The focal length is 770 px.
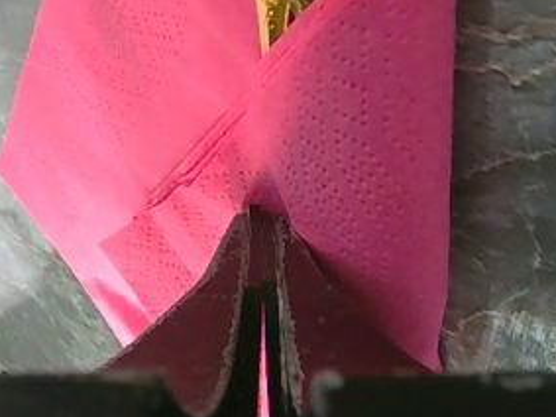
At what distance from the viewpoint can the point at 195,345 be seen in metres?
0.087

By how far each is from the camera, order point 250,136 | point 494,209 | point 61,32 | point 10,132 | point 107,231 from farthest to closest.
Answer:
point 10,132 → point 107,231 → point 61,32 → point 250,136 → point 494,209

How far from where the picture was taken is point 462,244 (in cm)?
11.8

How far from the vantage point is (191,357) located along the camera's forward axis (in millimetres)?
83

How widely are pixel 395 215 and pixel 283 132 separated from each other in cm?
2.2

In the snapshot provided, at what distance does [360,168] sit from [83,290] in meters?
0.182

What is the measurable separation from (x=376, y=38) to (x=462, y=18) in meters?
0.011

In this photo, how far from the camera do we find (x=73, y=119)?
195 millimetres

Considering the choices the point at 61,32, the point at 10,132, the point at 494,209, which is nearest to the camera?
the point at 494,209

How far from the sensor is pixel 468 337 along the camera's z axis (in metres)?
0.130

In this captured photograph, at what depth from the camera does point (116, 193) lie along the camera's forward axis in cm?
19.8

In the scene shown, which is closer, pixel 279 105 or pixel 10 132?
pixel 279 105

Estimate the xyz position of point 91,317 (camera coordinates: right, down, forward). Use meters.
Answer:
(-0.067, 0.039, 0.282)

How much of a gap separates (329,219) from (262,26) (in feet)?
0.106

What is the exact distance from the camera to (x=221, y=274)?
11.2cm

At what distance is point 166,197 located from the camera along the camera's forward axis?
0.580 feet

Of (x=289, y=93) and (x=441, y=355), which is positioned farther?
(x=441, y=355)

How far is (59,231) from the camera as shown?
0.800 ft

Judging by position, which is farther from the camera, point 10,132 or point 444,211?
point 10,132

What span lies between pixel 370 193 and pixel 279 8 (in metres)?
0.030

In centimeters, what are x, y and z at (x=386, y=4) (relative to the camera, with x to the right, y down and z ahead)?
(1.4, -2.5, 9.4)

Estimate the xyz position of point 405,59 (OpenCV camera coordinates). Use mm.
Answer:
(17, -19, 99)
